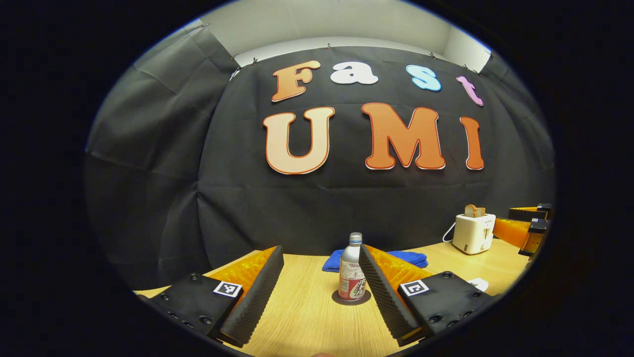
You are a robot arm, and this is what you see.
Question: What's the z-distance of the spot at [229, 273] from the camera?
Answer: 81mm

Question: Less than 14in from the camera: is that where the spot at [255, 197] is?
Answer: nope

